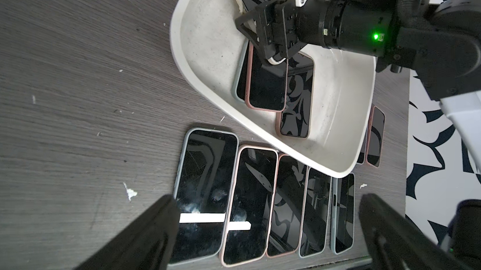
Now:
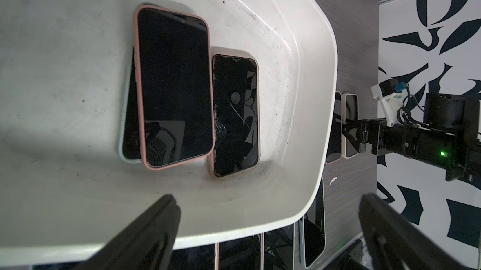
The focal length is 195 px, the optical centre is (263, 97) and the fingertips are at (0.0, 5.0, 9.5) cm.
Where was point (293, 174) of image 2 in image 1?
[334, 150]
